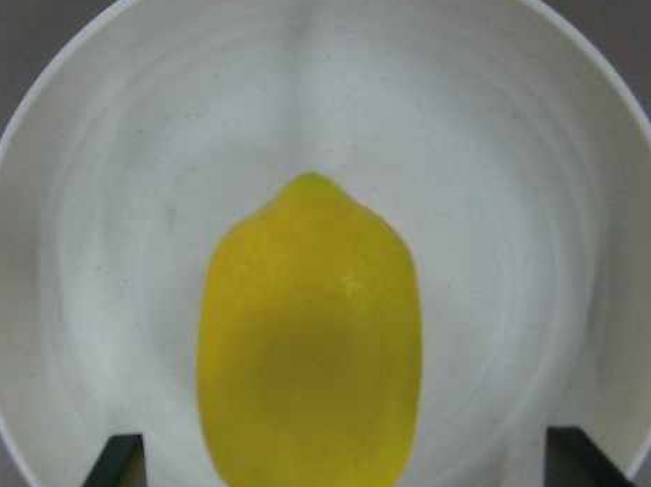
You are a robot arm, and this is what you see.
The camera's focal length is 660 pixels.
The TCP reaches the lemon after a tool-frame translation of 1 centimetre left, 3 centimetres up and 1 centimetre back.
